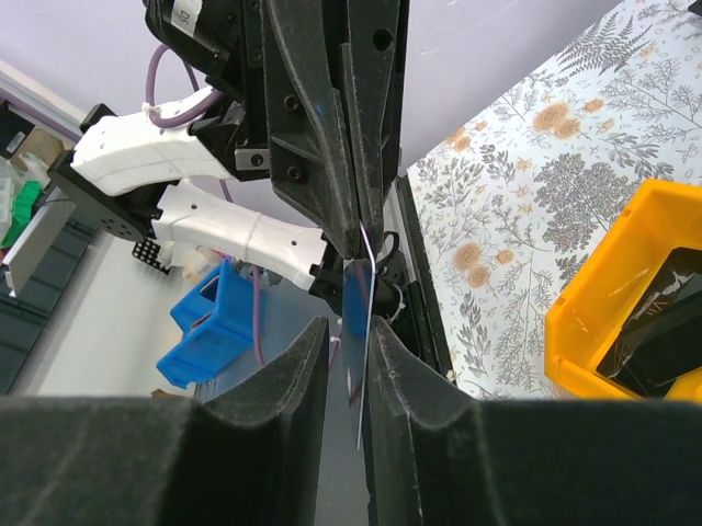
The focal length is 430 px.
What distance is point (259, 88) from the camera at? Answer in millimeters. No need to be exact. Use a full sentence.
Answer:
The distance from the camera to point (259, 88) is 188 millimeters.
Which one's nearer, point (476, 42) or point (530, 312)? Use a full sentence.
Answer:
Of point (476, 42) and point (530, 312), the one in front from the camera's view is point (530, 312).
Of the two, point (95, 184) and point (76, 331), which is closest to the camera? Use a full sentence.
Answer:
Of point (95, 184) and point (76, 331), the camera is closer to point (95, 184).
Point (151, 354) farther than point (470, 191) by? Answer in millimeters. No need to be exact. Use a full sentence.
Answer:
Taking point (470, 191) as the reference, point (151, 354) is farther away by 1817 millimeters.
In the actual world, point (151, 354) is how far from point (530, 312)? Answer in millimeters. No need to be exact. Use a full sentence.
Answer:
Point (151, 354) and point (530, 312) are 2423 millimeters apart.
